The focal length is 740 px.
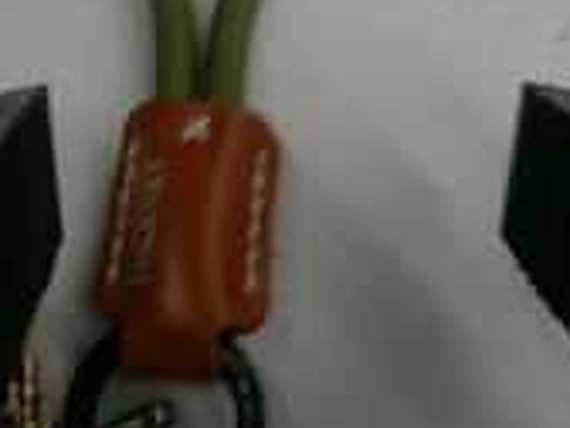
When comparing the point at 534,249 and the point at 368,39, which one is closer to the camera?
the point at 534,249

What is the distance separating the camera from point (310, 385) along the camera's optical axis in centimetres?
10.8

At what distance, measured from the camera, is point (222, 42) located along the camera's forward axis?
0.12m

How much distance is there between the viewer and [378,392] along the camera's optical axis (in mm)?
108

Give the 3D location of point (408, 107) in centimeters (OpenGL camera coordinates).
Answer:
(2.0, 1.8, -12.3)

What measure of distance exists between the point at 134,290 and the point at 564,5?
0.301 ft

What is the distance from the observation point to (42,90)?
0.302 ft

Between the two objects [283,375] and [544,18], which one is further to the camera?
[544,18]

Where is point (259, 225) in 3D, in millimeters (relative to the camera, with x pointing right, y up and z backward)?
(-4, -2, -105)

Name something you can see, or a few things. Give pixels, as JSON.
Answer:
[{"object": "key ring", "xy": [195, 236]}]

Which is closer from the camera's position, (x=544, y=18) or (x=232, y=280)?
(x=232, y=280)

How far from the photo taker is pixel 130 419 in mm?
101

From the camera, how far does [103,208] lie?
0.11 m

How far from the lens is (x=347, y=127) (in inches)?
4.76

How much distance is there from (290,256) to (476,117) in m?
0.04

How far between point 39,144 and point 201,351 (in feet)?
0.11

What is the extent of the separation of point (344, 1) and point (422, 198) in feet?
0.12

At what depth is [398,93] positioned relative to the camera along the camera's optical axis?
0.12m
